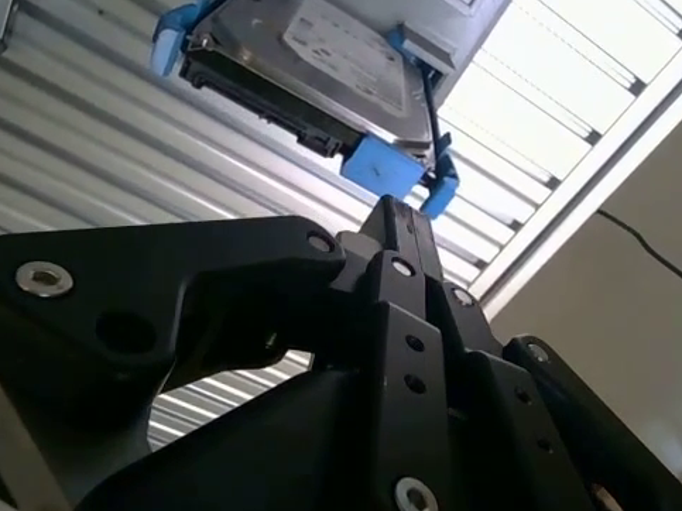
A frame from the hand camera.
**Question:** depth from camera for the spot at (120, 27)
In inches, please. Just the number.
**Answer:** 13.1

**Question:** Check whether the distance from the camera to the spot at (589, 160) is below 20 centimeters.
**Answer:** Nope.

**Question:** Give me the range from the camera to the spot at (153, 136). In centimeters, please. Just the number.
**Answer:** 36.9

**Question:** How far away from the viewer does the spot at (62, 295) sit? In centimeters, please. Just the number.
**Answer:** 7.3

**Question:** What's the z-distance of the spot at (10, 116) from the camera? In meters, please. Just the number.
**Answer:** 0.366

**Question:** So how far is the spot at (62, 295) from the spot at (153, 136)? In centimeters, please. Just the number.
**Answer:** 32.0

